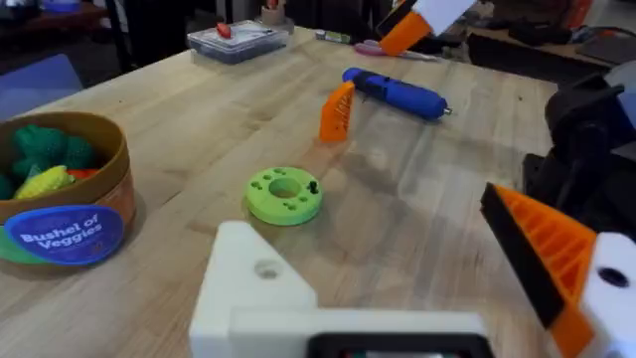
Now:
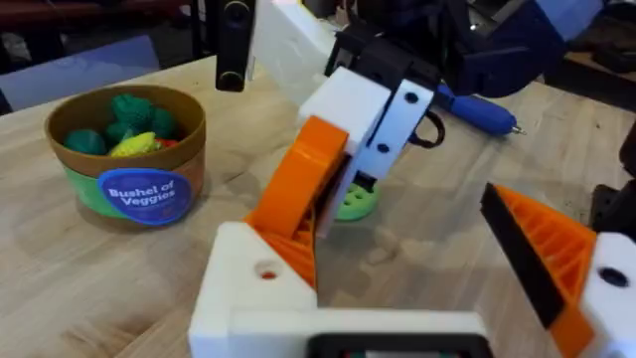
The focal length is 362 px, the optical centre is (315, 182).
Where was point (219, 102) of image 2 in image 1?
[144, 120]
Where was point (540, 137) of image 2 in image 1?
[470, 116]
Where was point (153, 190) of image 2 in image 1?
[75, 228]
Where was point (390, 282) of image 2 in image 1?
[344, 282]
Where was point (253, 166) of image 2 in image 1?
[191, 182]
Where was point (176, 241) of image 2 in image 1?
[112, 277]
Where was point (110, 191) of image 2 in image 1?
[23, 237]
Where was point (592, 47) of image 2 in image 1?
[508, 24]
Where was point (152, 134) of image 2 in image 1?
[63, 167]
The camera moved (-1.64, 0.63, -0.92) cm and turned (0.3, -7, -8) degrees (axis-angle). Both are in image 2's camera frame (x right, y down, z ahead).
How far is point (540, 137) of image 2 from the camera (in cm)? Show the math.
Match in image 1: (470, 116)
Lens distortion: small
Corrected for the turn = (470, 116) rotated by (-0.3, 7, 8) degrees = (534, 141)
Disparity in x = 534 - 540 = -6 px, too small to triangulate
Estimated depth ≈ 62.8 cm
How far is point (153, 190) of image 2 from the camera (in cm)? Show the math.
Match in image 1: (75, 228)
Lens distortion: small
Corrected for the turn = (75, 228) rotated by (-0.3, 7, 8) degrees = (130, 198)
Disparity in x = 130 - 153 = -23 px
Pixels from centre = 130 - 315 = -185 px
Depth = (focal length · move right - pixels from centre · move ahead) / disparity = (362 · (-1.64) - (-185) · (-0.92)) / (-23) = (-593.68 - 170.2) / (-23) = -763.88 / (-23) = 33.2 cm
